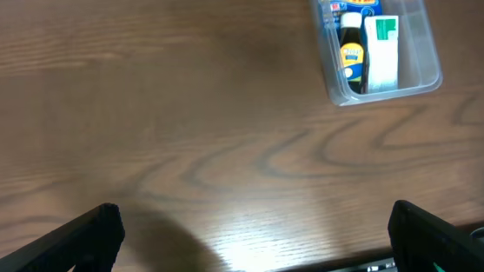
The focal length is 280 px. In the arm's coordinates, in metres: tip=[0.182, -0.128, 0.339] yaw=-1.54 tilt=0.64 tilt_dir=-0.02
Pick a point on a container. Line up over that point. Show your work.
Container: at (419, 78)
Where the gripper would land: (241, 179)
Offset right in the picture ≈ 0.266 m
Offset up in the picture ≈ 0.150 m
Picture right, in the arm's axes = (cos(yaw), sin(yaw)) = (cos(-1.54), sin(-1.54)) = (0.031, -1.000)
Picture up, in the arm's axes = (-sin(yaw), cos(yaw)) = (1.000, 0.031)
Move = offset right * picture right + offset up * picture up = 0.266 * (0.031, -1.000) + 0.150 * (1.000, 0.031) = (0.158, -0.261) m
Goal = tip + move = (0.182, -0.128) + (0.158, -0.261) = (0.340, -0.389) m
Distance to move = sqrt(0.158^2 + (-0.261)^2) = 0.305 m
Lined up before moving (within 0.02 m)? 0.305 >= 0.02, so no
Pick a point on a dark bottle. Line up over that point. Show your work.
Dark bottle: at (352, 50)
Where the gripper would land: (241, 179)
Offset right in the picture ≈ 0.166 m
Offset up in the picture ≈ 0.193 m
Picture right, in the arm's axes = (cos(yaw), sin(yaw)) = (cos(-1.54), sin(-1.54)) = (0.031, -1.000)
Picture up, in the arm's axes = (-sin(yaw), cos(yaw)) = (1.000, 0.031)
Move = offset right * picture right + offset up * picture up = 0.166 * (0.031, -1.000) + 0.193 * (1.000, 0.031) = (0.198, -0.160) m
Goal = tip + move = (0.182, -0.128) + (0.198, -0.160) = (0.380, -0.288) m
Distance to move = sqrt(0.198^2 + (-0.160)^2) = 0.255 m
Lined up before moving (within 0.02 m)? 0.255 >= 0.02, so no
